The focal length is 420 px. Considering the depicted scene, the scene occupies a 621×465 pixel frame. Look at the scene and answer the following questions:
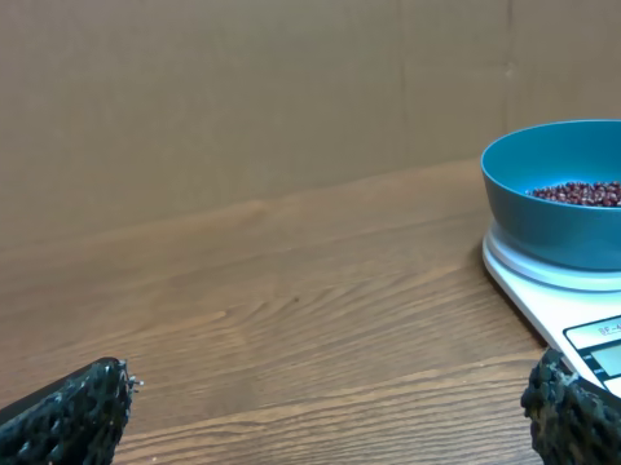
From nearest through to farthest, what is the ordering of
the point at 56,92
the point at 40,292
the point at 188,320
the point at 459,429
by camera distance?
the point at 459,429, the point at 188,320, the point at 40,292, the point at 56,92

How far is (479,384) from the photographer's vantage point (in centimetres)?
27.7

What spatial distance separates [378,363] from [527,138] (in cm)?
24.5

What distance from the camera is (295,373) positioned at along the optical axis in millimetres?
318

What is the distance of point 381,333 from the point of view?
33.7cm

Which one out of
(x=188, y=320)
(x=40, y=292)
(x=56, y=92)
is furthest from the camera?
(x=56, y=92)

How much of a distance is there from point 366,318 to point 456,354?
81 mm

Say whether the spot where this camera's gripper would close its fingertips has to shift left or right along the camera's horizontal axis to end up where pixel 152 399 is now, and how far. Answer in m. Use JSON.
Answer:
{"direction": "left", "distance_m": 0.125}

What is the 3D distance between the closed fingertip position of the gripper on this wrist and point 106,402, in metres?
0.048

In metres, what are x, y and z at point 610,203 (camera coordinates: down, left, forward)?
(-0.024, -0.250, 0.334)

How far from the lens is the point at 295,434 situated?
0.273 metres

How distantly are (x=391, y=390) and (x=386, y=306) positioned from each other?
0.089 m

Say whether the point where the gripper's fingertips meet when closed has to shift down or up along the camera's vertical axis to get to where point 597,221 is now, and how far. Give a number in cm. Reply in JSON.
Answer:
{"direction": "up", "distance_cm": 4.1}

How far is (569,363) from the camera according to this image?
0.841 ft

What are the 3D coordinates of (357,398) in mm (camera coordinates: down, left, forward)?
(115, -33, 287)

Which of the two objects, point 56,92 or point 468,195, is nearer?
point 468,195

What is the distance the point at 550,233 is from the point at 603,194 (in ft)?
0.375

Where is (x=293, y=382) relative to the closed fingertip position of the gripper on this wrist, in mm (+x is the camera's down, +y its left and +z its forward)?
(77, 17, 216)

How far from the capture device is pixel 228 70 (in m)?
0.544

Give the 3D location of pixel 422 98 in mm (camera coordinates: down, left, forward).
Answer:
(-185, -155, 572)

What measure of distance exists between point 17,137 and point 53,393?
61.6 cm

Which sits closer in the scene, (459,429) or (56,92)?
(459,429)

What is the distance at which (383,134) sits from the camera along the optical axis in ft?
1.946

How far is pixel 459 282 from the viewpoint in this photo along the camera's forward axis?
0.371 meters

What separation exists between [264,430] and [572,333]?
217 millimetres

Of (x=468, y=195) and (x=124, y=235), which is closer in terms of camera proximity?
(x=468, y=195)

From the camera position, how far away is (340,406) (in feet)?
0.934
